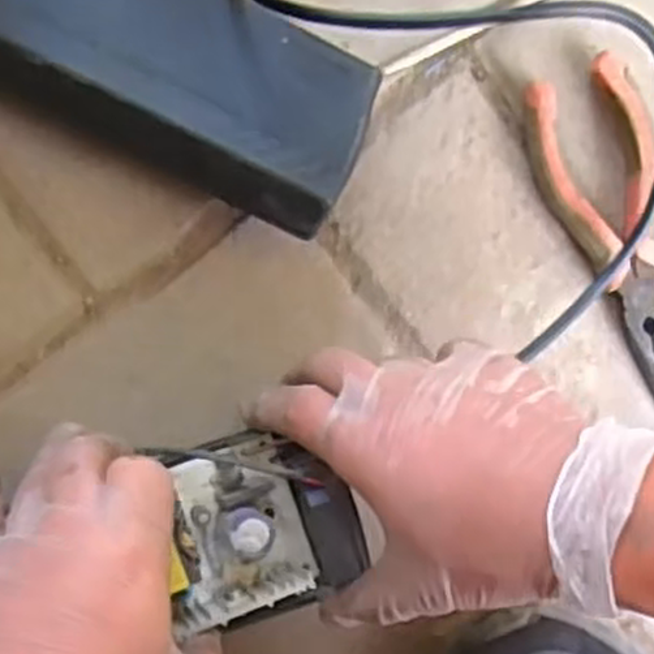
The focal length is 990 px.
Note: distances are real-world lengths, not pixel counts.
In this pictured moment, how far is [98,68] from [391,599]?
226 millimetres

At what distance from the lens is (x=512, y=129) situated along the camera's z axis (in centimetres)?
45.0

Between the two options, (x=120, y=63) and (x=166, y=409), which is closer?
(x=120, y=63)

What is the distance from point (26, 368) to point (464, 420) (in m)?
0.187

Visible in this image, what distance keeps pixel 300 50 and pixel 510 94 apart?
0.331 ft

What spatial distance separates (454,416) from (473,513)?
0.121ft

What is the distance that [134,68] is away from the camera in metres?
0.378

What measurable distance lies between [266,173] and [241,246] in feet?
0.177

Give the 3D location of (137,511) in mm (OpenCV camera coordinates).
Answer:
(-62, 60, 317)

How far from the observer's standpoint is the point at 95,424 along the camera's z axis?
41.5 centimetres

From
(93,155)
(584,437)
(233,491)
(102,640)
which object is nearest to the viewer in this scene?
(102,640)

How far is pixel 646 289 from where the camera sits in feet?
1.468

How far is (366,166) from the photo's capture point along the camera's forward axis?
1.450 feet

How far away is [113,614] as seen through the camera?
0.968 ft

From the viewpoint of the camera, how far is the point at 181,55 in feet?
1.270

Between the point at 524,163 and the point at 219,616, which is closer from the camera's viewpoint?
the point at 219,616

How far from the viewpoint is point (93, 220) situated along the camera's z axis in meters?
0.421

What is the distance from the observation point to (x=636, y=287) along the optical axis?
448 millimetres

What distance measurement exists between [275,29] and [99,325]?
14.1 centimetres

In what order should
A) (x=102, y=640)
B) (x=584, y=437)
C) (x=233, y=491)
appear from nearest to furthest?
(x=102, y=640)
(x=584, y=437)
(x=233, y=491)

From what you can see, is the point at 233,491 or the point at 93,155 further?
the point at 93,155

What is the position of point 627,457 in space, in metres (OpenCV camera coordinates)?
(0.097, 0.043, 0.327)

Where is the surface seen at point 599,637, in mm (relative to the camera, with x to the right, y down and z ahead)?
(119, 136, 432)
